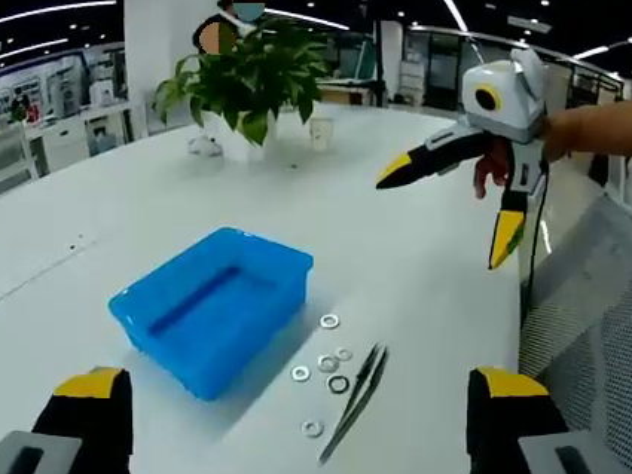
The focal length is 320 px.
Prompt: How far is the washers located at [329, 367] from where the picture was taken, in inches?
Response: About 10 in.

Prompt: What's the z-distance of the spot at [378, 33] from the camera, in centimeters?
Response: About 155 cm.

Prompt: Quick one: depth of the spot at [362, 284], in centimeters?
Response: About 35 cm.

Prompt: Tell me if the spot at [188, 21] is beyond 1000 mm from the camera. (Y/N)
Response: Y.

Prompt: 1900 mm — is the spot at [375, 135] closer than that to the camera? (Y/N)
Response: Y.

